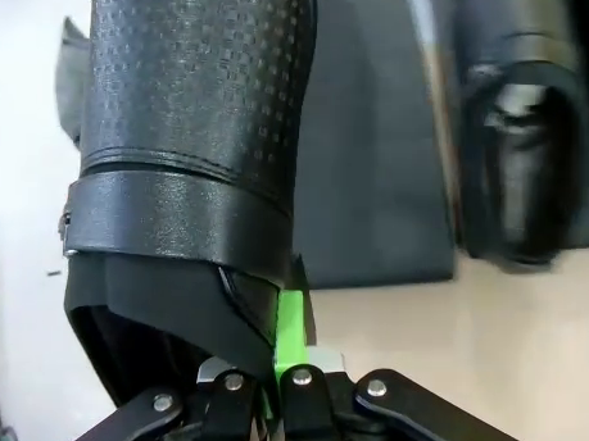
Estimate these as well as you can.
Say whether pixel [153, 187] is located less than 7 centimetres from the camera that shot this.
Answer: No.
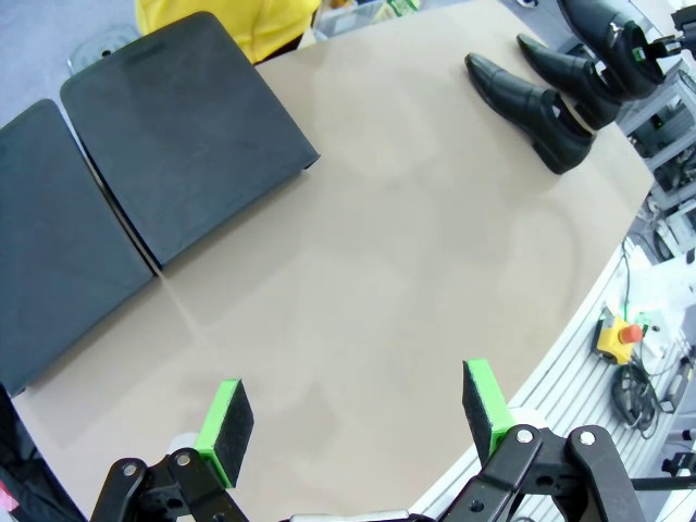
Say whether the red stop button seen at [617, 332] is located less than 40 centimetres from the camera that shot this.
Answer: No.
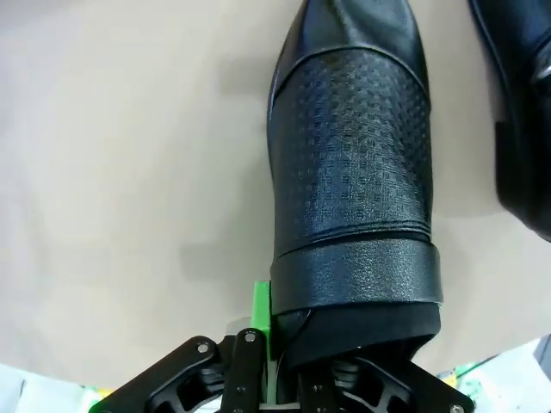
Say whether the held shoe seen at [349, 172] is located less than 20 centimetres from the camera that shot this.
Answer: Yes.
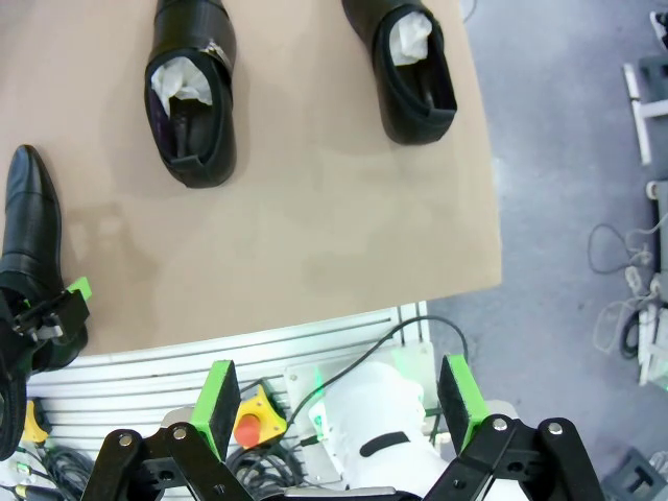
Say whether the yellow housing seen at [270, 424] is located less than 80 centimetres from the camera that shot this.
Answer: Yes.
